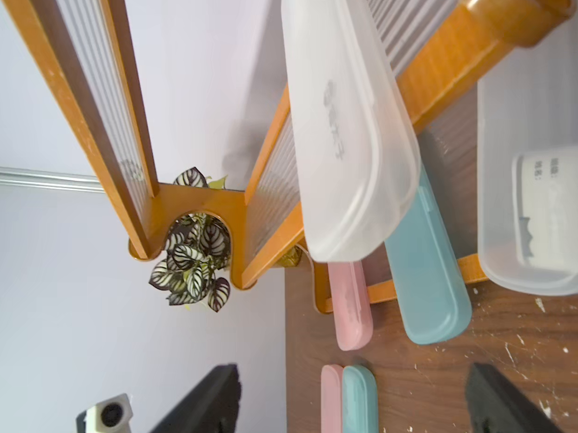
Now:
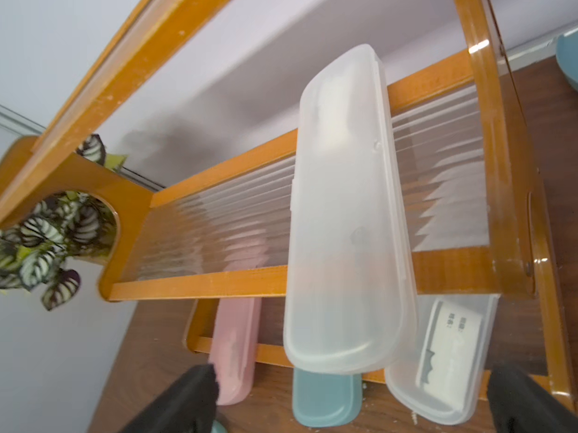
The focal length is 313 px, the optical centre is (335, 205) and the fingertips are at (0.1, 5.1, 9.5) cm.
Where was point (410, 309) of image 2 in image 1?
[390, 133]
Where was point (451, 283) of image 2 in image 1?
[442, 77]
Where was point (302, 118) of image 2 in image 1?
[283, 28]
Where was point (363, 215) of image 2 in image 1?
[330, 68]
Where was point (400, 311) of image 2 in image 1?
[372, 139]
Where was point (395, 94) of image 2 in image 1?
out of view
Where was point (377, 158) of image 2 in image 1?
[331, 1]
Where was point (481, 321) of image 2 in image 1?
out of view
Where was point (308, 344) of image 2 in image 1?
[319, 230]
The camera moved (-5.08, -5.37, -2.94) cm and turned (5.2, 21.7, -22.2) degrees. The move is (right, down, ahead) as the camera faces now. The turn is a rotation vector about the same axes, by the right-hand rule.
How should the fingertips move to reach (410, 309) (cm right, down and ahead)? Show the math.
Match in image 1: (390, 133)
Lens distortion: small
Corrected for the turn = (390, 133) rotated by (-5.2, -21.7, 22.2) degrees = (290, 165)
Parallax in y = 165 - 309 = -144 px
Pixels from centre = 165 - 205 = -40 px
Depth = (focal length * move down - pixels from centre * move ahead) / parallax = (313 * (-5.37) - (-40) * (-2.94)) / (-144) = (-1680.81 - 117.6) / (-144) = -1798.41 / (-144) = 12.5 cm
Right of the camera ≈ 3.0 cm
Down from the camera ≈ 3.9 cm
Offset = (right, down, depth) - fingertips = (3.0, 3.9, 12.5) - (0.1, 5.1, 9.5) = (2.9, -1.2, 3.0) cm
Between the fingers? no
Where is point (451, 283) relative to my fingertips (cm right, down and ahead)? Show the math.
Match in image 1: (442, 77)
Lens distortion: small
Corrected for the turn = (442, 77) rotated by (-5.2, -21.7, 22.2) degrees = (352, 140)
Parallax in y = 140 - 283 = -143 px
Pixels from centre = 140 - 205 = -65 px
Depth = (focal length * move down - pixels from centre * move ahead) / parallax = (313 * (-5.37) - (-65) * (-2.94)) / (-143) = (-1680.81 - 191.1) / (-143) = -1871.91 / (-143) = 13.1 cm
Right of the camera ≈ 4.8 cm
Down from the camera ≈ 3.0 cm
Offset = (right, down, depth) - fingertips = (4.8, 3.0, 13.1) - (0.1, 5.1, 9.5) = (4.7, -2.1, 3.6) cm
Between the fingers? no
